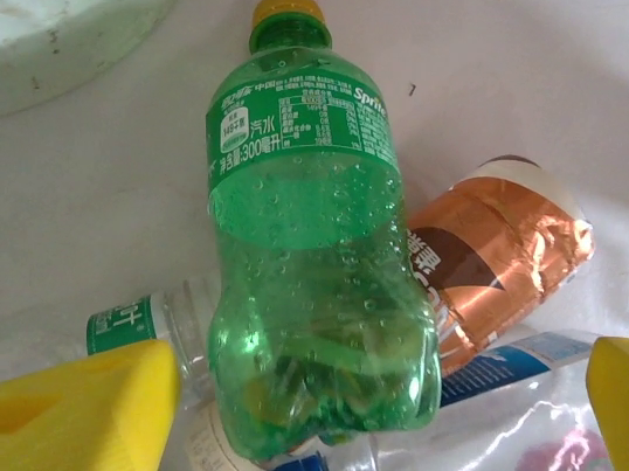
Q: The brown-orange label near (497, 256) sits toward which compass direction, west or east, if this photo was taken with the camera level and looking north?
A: East
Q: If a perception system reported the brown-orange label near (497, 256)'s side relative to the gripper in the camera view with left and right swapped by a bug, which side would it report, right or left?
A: Left
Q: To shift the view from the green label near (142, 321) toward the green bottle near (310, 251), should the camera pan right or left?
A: Right
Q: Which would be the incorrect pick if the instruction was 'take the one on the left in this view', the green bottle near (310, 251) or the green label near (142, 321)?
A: The green bottle
